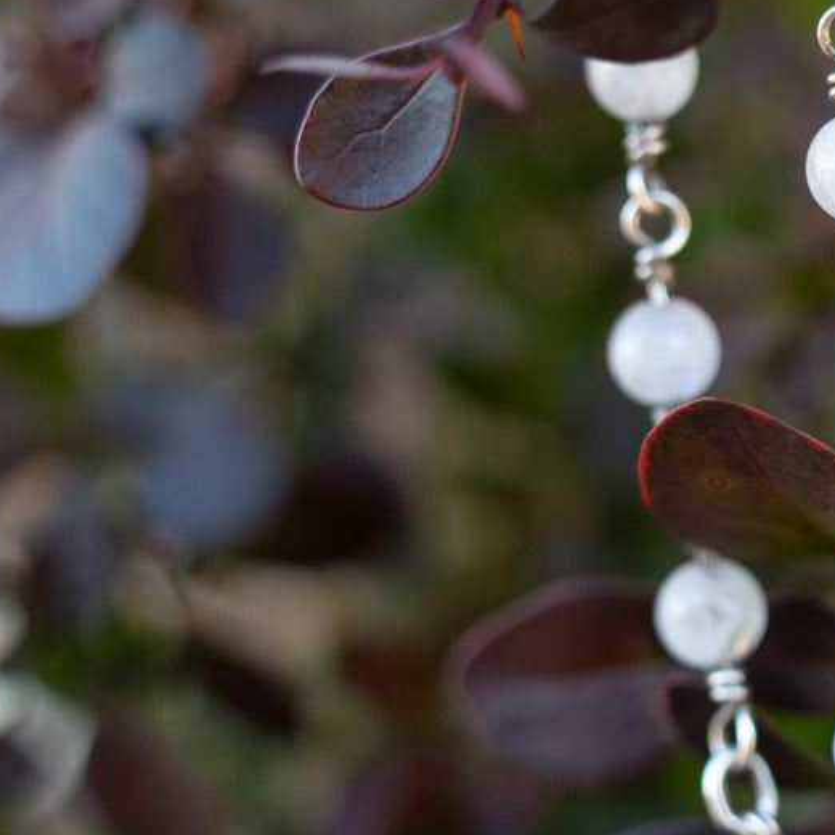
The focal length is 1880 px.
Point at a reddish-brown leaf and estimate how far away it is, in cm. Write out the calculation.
Position in the image: (569, 683)
Endpoints: (458, 643), (678, 736)
Size in pixels = sqrt((678 - 458)^2 + (736 - 643)^2) = 239 px
Real size ≈ 1.4 cm
Distance from the camera = focal length * real size / size in pixels = 1880 * 1.4 / 239 = 11.0 cm
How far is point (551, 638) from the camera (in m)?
0.111
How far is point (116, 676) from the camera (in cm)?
14.8
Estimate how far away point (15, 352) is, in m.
0.142
